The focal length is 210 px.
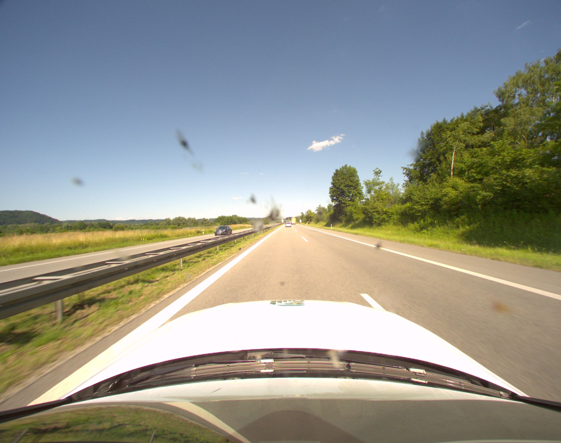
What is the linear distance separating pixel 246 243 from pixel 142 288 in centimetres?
977

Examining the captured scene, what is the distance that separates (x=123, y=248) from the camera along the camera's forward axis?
59.5 ft

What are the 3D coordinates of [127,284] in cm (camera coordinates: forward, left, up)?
(534, 399, -162)

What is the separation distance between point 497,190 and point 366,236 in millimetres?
9768

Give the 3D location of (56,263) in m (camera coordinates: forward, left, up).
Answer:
(10.81, 11.73, -2.18)

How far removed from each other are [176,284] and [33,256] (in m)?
15.7

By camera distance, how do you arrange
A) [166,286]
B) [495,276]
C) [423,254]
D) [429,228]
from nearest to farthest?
[166,286] < [495,276] < [423,254] < [429,228]

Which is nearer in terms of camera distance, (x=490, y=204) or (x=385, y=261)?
(x=385, y=261)

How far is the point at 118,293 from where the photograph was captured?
455 cm

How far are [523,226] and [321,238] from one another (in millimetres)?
12107

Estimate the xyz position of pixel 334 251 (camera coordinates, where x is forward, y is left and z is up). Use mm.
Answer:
(10524, -2515, -1540)

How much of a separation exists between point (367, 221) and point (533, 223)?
21.4 meters

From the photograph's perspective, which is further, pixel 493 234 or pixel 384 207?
pixel 384 207

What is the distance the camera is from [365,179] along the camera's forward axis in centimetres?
3021

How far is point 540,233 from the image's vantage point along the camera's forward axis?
10.2 metres

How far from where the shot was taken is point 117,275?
421 cm

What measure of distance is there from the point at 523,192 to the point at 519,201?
0.69m

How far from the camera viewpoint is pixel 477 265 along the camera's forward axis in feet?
22.1

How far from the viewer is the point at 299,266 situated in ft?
23.0

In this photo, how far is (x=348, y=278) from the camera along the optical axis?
5.61 metres

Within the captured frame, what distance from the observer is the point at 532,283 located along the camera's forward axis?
482cm

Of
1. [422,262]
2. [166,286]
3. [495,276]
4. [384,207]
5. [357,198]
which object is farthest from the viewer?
[357,198]

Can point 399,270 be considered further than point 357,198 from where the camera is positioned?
No
